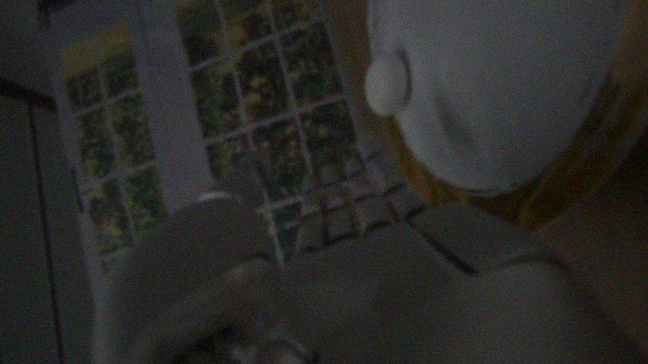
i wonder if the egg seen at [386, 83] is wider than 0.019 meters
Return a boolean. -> true
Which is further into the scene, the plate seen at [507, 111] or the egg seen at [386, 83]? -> the egg
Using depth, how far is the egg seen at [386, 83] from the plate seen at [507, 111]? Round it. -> 0.12 meters
